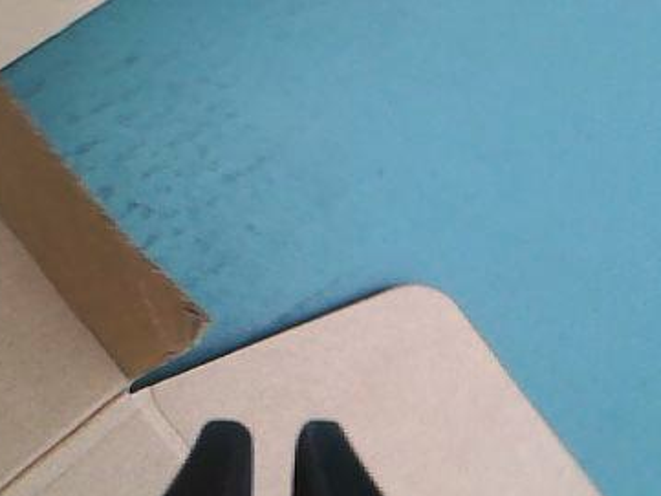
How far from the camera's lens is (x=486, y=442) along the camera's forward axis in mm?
304

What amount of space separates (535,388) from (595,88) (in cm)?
10.5

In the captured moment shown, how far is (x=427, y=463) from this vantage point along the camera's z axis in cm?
29.8

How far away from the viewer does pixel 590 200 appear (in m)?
0.32

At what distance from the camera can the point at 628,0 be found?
323mm

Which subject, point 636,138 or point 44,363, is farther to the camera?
point 636,138

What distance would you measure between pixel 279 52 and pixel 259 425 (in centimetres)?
11.8

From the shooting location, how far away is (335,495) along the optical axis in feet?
0.32

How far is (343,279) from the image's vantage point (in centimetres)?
29.2

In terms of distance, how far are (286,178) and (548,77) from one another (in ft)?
0.32

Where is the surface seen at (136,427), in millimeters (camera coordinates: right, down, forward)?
(-59, 55, 272)

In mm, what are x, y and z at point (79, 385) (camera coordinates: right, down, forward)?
(-75, 41, 268)

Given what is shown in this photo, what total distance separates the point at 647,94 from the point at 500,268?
8.2cm

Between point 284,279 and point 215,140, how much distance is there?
4.9 centimetres

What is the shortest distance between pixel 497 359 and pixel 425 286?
1.38 inches

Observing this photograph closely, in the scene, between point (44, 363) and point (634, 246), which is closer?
point (44, 363)

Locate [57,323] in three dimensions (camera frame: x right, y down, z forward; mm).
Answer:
(-82, 23, 266)

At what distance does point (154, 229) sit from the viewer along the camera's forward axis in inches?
10.82

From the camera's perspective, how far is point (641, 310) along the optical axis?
0.32 meters

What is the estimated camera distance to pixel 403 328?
0.30m
